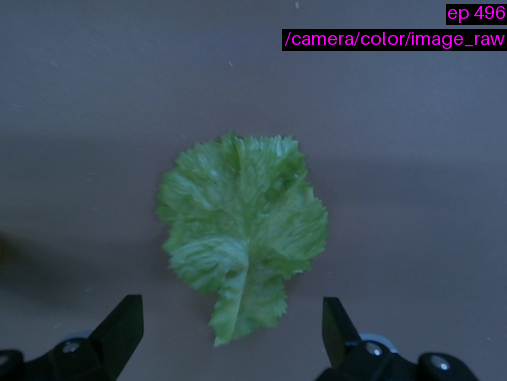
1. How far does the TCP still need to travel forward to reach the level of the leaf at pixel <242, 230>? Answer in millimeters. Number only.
61
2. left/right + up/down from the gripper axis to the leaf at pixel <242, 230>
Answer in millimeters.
right by 2; up by 25
